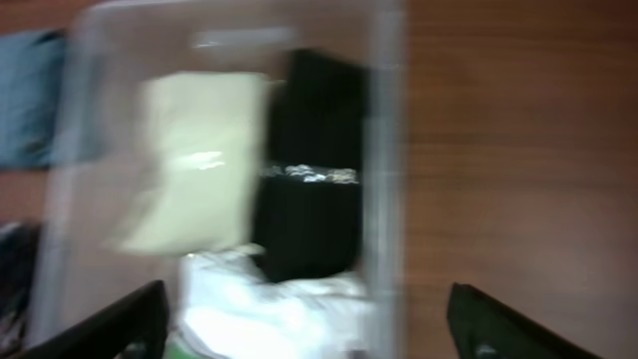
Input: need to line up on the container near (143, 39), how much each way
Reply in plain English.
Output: Move 16.5 centimeters left and 6.5 centimeters up to align with the container.
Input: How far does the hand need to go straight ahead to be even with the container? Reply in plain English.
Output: Estimated 25.6 centimeters.
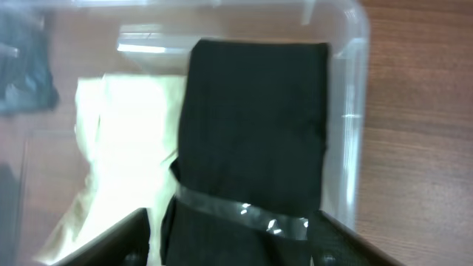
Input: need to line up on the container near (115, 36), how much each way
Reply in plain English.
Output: Move 15.7 centimeters left and 5.6 centimeters up to align with the container.
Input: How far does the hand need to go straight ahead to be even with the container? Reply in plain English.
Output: Estimated 26.2 centimeters.
